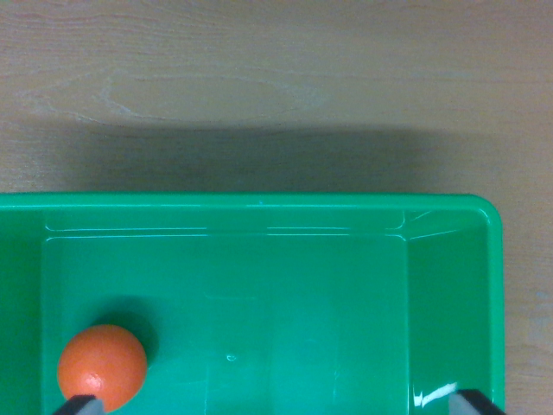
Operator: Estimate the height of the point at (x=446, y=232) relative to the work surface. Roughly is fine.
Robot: 69 mm
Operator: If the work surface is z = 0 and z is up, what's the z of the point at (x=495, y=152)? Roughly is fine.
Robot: 0 mm
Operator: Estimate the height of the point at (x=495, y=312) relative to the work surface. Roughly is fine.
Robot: 126 mm
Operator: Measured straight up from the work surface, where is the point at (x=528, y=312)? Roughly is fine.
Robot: 0 mm
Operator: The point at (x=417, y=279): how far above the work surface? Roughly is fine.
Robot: 21 mm
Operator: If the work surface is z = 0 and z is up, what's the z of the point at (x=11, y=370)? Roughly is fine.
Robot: 46 mm
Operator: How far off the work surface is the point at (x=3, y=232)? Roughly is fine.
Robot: 68 mm
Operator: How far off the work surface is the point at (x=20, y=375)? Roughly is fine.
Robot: 32 mm
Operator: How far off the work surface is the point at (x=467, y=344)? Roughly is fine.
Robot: 97 mm
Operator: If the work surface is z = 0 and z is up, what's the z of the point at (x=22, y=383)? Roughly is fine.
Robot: 29 mm
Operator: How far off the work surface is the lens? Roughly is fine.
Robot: 510 mm
